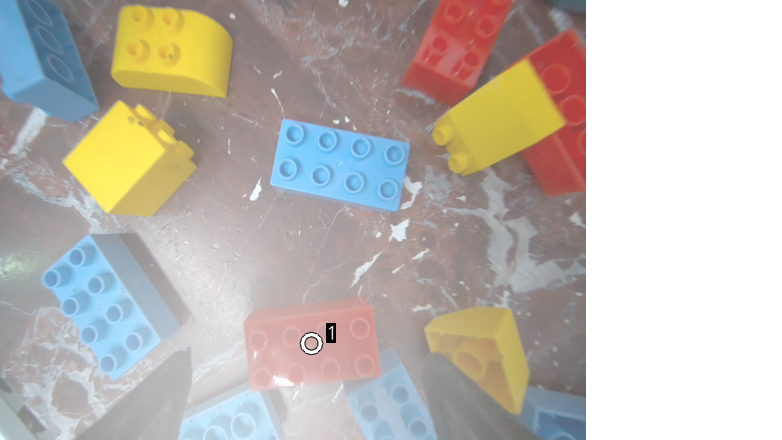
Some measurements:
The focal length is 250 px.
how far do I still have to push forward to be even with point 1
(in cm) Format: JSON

{"result_cm": 2.1}

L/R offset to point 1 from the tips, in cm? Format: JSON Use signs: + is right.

{"right_cm": 0.5}

